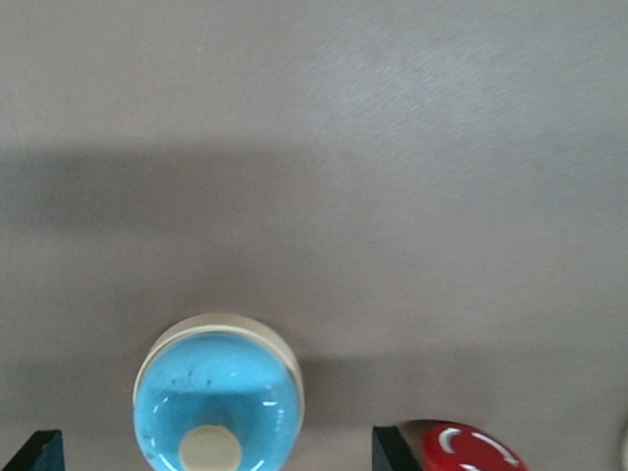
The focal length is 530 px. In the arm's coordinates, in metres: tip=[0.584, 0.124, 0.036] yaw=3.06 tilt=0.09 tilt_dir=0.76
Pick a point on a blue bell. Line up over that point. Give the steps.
Blue bell: pixel (217, 406)
Going straight down, the gripper lands at: (218, 435)
Offset right in the image ≈ -0.001 m
Offset up in the image ≈ 0.007 m
Image right, in the arm's axes = (cos(yaw), sin(yaw)) = (cos(3.06), sin(3.06)) = (-0.997, 0.082)
Image up, in the arm's axes = (-sin(yaw), cos(yaw)) = (-0.082, -0.997)
Move = offset right · image right + offset up · image up = -0.001 · (-0.997, 0.082) + 0.007 · (-0.082, -0.997) = (0.000, -0.007) m
Target = tip + move = (0.584, 0.124) + (0.000, -0.007) = (0.584, 0.117) m
Length of the move = √(0.000² + (-0.007)²) = 0.007 m
Lined up already (within 0.02 m)? 0.007 < 0.02, so yes
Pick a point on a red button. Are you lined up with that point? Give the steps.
Red button: pixel (474, 463)
Going straight down, the gripper lands at: (218, 435)
Offset right in the image ≈ 0.088 m
Offset up in the image ≈ -0.021 m
Image right, in the arm's axes = (cos(yaw), sin(yaw)) = (cos(3.06), sin(3.06)) = (-0.997, 0.082)
Image up, in the arm's axes = (-sin(yaw), cos(yaw)) = (-0.082, -0.997)
Move = offset right · image right + offset up · image up = 0.088 · (-0.997, 0.082) + (-0.021) · (-0.082, -0.997) = (-0.086, 0.028) m
Target = tip + move = (0.584, 0.124) + (-0.086, 0.028) = (0.498, 0.152) m
Length of the move = √((-0.086)² + 0.028²) = 0.090 m
Lined up (within 0.02 m)? 0.090 ≥ 0.02, so no
